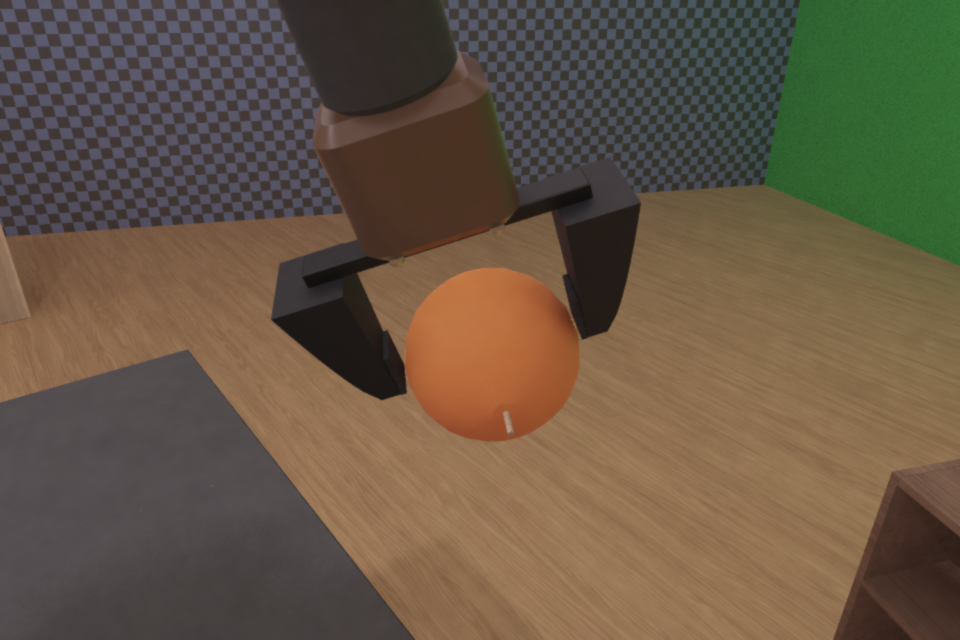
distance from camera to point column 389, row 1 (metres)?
0.163 metres.
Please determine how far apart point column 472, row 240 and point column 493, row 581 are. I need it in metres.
About 2.060 metres, straight-line.
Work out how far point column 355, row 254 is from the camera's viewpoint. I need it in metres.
Its depth is about 0.225 metres.
